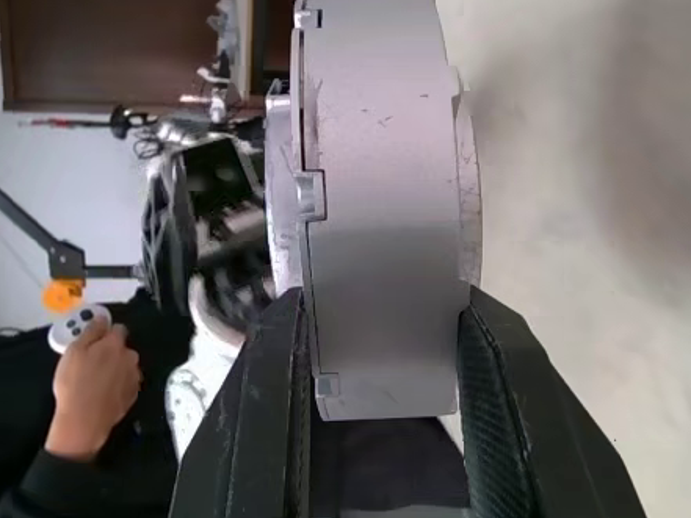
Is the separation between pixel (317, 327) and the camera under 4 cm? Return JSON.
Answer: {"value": false}
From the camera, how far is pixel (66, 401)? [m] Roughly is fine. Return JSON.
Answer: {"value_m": 0.63}
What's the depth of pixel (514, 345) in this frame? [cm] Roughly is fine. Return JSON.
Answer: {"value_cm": 8}
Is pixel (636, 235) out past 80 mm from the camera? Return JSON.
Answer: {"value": true}
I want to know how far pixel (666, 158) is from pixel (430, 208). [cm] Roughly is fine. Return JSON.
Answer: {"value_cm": 9}
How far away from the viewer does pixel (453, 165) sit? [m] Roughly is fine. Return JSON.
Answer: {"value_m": 0.09}
